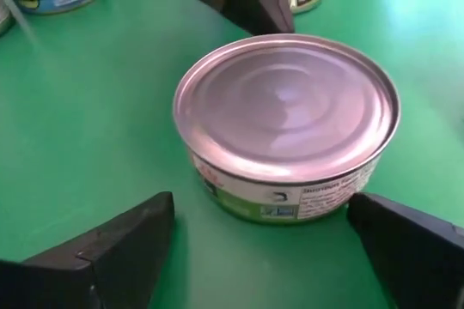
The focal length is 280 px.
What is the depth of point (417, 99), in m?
0.16
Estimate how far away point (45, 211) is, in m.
0.13
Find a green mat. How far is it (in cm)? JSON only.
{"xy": [64, 129], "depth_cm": 16.0}
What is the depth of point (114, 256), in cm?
6.6
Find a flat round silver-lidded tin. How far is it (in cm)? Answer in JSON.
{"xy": [286, 120], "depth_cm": 9.4}
